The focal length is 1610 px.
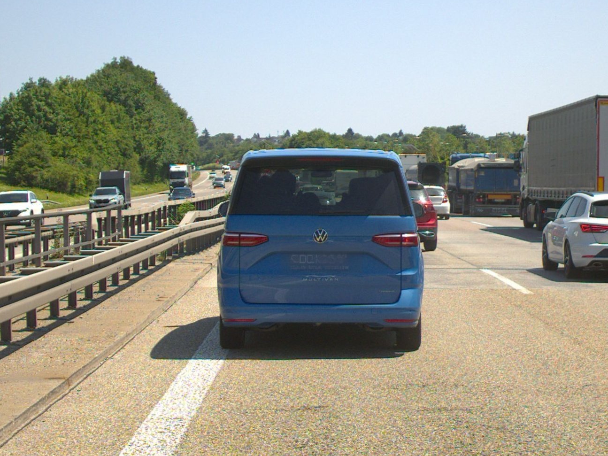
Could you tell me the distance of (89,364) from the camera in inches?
514

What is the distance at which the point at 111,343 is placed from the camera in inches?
583

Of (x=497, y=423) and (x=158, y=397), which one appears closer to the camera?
(x=497, y=423)

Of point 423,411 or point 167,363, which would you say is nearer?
point 423,411

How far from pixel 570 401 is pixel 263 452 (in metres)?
3.06

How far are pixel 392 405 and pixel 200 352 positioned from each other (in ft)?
12.6

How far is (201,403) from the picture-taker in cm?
1136

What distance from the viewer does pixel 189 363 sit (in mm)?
13882

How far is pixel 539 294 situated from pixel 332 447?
13260mm

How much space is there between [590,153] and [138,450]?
126 ft

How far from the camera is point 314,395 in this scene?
1186 centimetres

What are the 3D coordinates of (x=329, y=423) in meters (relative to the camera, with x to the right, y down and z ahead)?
(0.16, 1.25, 10.37)

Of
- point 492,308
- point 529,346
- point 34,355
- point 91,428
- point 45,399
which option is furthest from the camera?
point 492,308

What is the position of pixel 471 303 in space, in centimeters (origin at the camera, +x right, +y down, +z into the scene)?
(214, 96, 2054)

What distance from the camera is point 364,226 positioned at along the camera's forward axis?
1394cm

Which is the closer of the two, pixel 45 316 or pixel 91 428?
pixel 91 428

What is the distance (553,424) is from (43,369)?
437 centimetres

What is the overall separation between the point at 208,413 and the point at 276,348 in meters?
4.34

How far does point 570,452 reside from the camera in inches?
364

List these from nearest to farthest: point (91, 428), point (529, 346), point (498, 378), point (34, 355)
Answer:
point (91, 428)
point (498, 378)
point (34, 355)
point (529, 346)

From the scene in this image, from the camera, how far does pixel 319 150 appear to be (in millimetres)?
14347

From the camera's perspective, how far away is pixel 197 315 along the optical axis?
1868 centimetres

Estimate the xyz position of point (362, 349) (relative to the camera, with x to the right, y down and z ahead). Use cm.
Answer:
(55, 113, 1515)
